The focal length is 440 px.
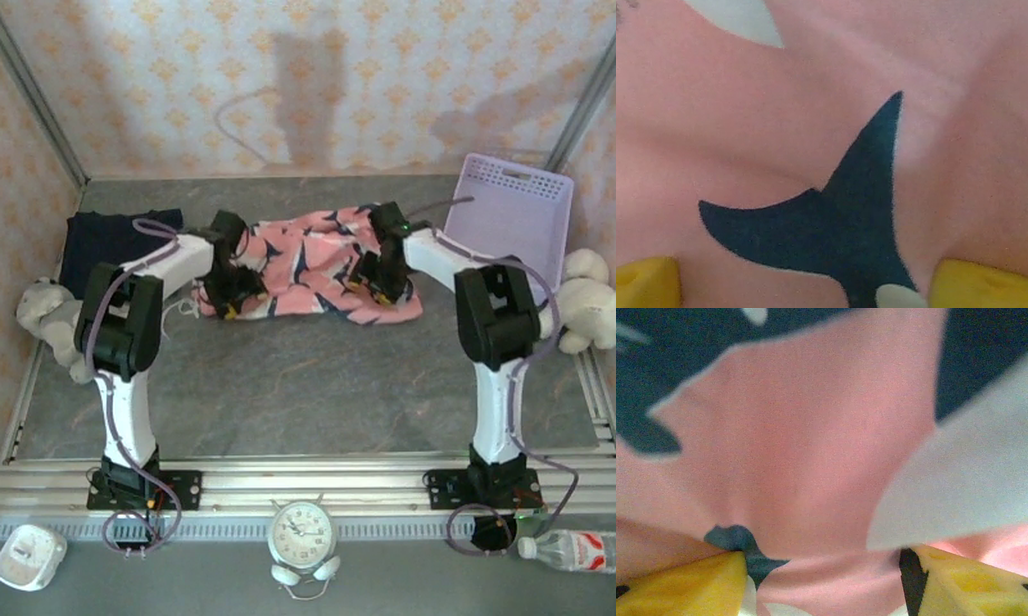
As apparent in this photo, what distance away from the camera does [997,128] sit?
77mm

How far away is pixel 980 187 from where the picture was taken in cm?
8.3

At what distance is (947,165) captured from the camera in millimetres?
83

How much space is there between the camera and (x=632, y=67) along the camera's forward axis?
0.288 feet

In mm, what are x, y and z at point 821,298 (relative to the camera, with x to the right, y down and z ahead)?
(0, 32, 99)

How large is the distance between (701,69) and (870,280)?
0.187ft

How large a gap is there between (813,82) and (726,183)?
0.030 meters

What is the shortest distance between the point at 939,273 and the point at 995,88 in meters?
0.041

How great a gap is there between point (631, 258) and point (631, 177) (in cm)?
1.9

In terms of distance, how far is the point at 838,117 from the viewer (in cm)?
8.4

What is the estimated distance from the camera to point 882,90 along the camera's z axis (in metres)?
0.080

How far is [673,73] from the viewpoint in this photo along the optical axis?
0.087 meters

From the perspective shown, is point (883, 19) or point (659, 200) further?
point (659, 200)

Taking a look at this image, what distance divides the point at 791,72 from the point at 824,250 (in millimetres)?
39

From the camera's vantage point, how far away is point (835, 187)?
0.294 feet

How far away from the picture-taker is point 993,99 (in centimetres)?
7.5

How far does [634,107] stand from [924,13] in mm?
61

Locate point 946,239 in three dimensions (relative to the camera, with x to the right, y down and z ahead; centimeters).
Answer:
(2.5, 1.7, 8.9)

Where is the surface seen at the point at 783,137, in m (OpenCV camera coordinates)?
(-0.008, -0.004, 0.089)
